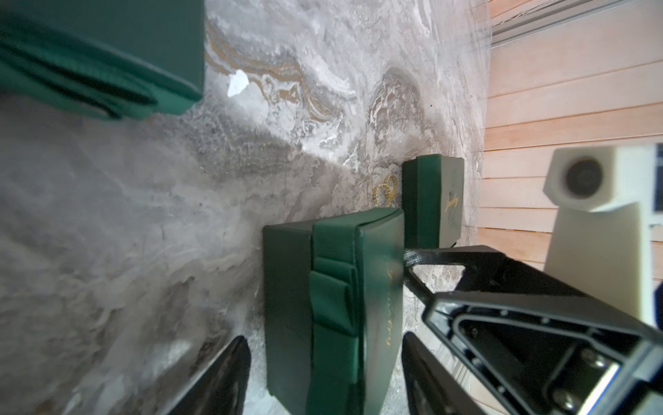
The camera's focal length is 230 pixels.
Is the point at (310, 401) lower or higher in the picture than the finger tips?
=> Lower
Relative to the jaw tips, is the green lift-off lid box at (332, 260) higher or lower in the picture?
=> Higher
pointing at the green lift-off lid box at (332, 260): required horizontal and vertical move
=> 0.1 inches to the right / 1.4 inches up
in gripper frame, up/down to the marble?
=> 2.2 inches up
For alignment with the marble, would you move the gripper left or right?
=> Left
